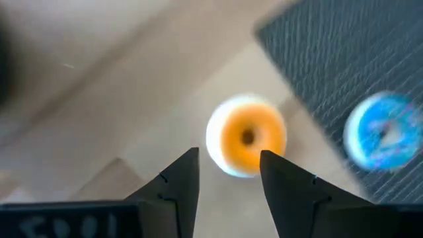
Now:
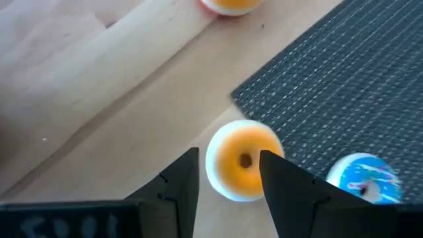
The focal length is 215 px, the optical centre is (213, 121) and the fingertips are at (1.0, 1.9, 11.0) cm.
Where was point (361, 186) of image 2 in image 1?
[381, 129]
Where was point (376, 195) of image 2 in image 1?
[397, 134]
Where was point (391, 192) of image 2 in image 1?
[412, 132]
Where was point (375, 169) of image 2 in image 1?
[395, 110]
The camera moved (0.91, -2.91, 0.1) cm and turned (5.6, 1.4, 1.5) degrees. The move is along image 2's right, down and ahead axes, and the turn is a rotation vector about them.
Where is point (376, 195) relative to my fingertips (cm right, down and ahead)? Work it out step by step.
In image 1: (397, 134)
Lens distortion: small
Corrected for the turn = (397, 134) rotated by (-5.6, -1.4, -1.5) degrees = (390, 150)
Parallax in y = 150 - 195 = -45 px
Pixels from centre = 150 - 121 = 29 px
Depth = (focal length · move down - pixels from centre · move ahead) / parallax = (215 · (-2.91) - 29 · 0.1) / (-45) = (-625.65 - 2.9) / (-45) = -628.55 / (-45) = 14.0 cm
Right of the camera ≈ 10.8 cm
Down from the camera ≈ 4.9 cm
From the fingertips = (right, down, depth) - fingertips = (10.8, 4.9, 14.0) - (1.0, 1.9, 11.0) = (9.8, 3.0, 3.0) cm
Is that point where the fingertips would close? no
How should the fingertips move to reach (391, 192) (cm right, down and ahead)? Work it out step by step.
In image 1: (412, 132)
Lens distortion: small
Corrected for the turn = (412, 132) rotated by (-5.6, -1.4, -1.5) degrees = (405, 148)
Parallax in y = 148 - 192 = -44 px
Pixels from centre = 148 - 121 = 27 px
Depth = (focal length · move down - pixels from centre · move ahead) / parallax = (215 · (-2.91) - 27 · 0.1) / (-44) = (-625.65 - 2.7) / (-44) = -628.35 / (-44) = 14.3 cm
Right of the camera ≈ 12.1 cm
Down from the camera ≈ 4.8 cm
From the fingertips = (right, down, depth) - fingertips = (12.1, 4.8, 14.3) - (1.0, 1.9, 11.0) = (11.1, 2.9, 3.3) cm
Is that point where the fingertips would close? no
